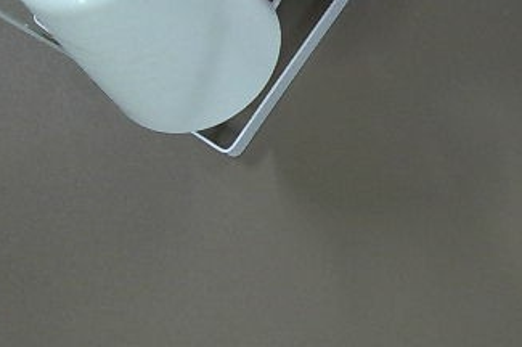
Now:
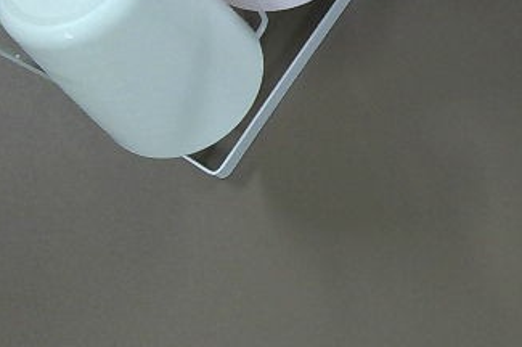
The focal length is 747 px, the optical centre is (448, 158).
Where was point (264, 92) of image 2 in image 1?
[279, 67]
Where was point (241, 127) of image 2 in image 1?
[255, 103]
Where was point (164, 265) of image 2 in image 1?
[174, 245]
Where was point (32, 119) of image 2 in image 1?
[39, 94]
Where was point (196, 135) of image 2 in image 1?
[209, 111]
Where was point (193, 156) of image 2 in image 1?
[204, 132]
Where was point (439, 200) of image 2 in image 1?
[456, 181]
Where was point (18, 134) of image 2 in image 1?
[24, 108]
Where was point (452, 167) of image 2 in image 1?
[470, 148]
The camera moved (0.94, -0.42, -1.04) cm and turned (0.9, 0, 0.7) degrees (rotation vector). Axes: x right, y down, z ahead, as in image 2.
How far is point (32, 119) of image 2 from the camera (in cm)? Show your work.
In image 1: (39, 94)
Lens distortion: small
Without the rotation = (39, 94) rotated by (-0.9, 0, -0.7) degrees = (39, 111)
Disparity in y = 111 − 119 = -8 px, too small to triangulate
Estimated depth ≈ 40.7 cm
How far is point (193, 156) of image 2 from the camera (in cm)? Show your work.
In image 1: (204, 132)
Lens distortion: small
Without the rotation = (204, 132) rotated by (-0.9, 0, -0.7) degrees = (204, 147)
Disparity in x = 204 − 193 = 11 px
Pixels from centre = 204 − 448 = -244 px
Depth = (focal length × move right − pixels from centre × move ahead) ÷ disparity = (747 × 0.94 − (-244) × (-1.04)) ÷ 11 = (702.18 − 253.76) ÷ 11 = 448.42 ÷ 11 = 40.8 cm
